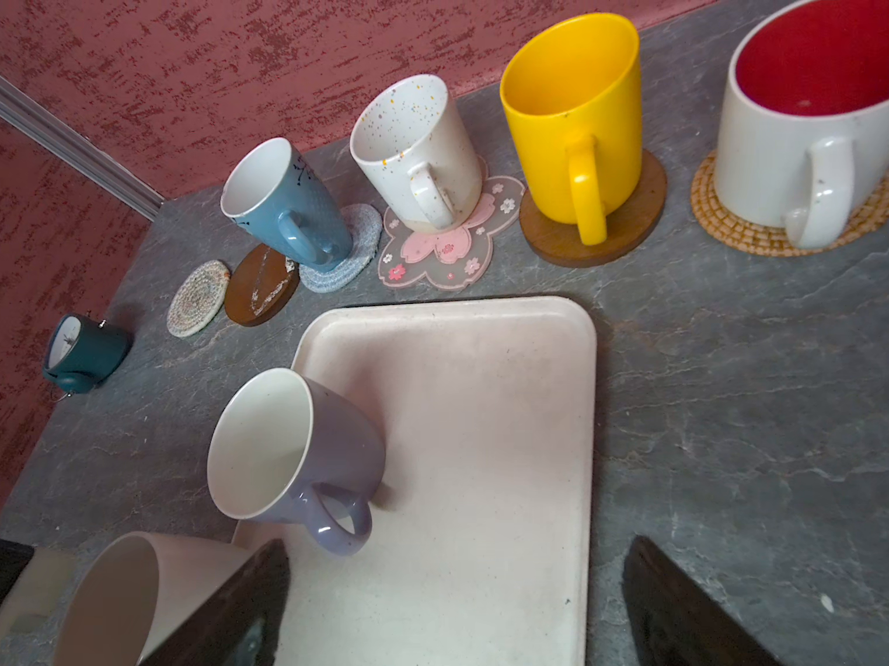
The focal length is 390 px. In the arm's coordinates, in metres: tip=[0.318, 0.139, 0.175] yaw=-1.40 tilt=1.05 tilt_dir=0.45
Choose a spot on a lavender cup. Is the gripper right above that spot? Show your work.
Lavender cup: at (321, 460)
Where the gripper would land: (577, 579)
Error right in the image ≈ -0.125 m
Error up in the image ≈ 0.057 m
Image right, in the arm's axes = (cos(yaw), sin(yaw)) = (cos(-1.40), sin(-1.40)) = (0.170, -0.985)
Image up, in the arm's axes = (-sin(yaw), cos(yaw)) = (0.985, 0.170)
Move = error right × image right + error up × image up = -0.125 × (0.170, -0.985) + 0.057 × (0.985, 0.170) = (0.035, 0.133) m
Target = tip + move = (0.318, 0.139) + (0.035, 0.133) = (0.353, 0.272) m
Distance to move = √(0.035² + 0.133²) = 0.138 m
Lined up (within 0.02 m)? 0.138 ≥ 0.02, so no
